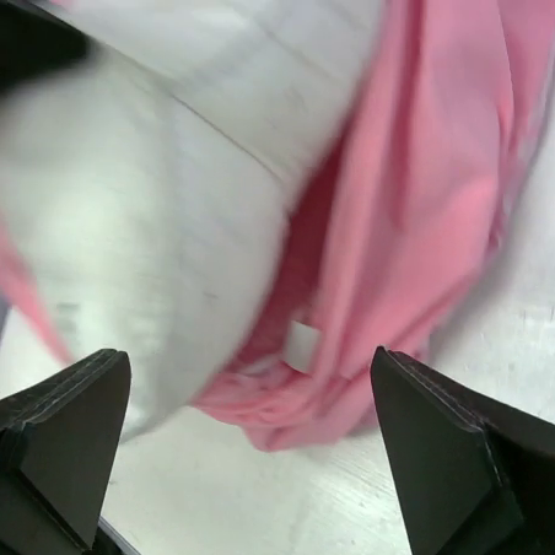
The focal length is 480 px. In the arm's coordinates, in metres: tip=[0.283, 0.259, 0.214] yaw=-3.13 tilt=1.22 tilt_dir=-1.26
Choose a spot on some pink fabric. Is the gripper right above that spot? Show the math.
Pink fabric: pixel (398, 226)
Going straight down, the gripper lands at: (448, 394)
Offset right in the image ≈ 0.004 m
Offset up in the image ≈ 0.090 m
Image right, in the arm's axes = (cos(yaw), sin(yaw)) = (cos(-3.13), sin(-3.13)) = (-1.000, -0.012)
Image up, in the arm's axes = (-sin(yaw), cos(yaw)) = (0.012, -1.000)
Move = offset right × image right + offset up × image up = 0.004 × (-1.000, -0.012) + 0.090 × (0.012, -1.000) = (-0.003, -0.090) m
New position = tip + move = (0.283, 0.259) + (-0.003, -0.090) = (0.280, 0.169) m
Distance to move = √((-0.003)² + (-0.090)²) = 0.090 m
Lined up (within 0.02 m)? 0.090 ≥ 0.02, so no
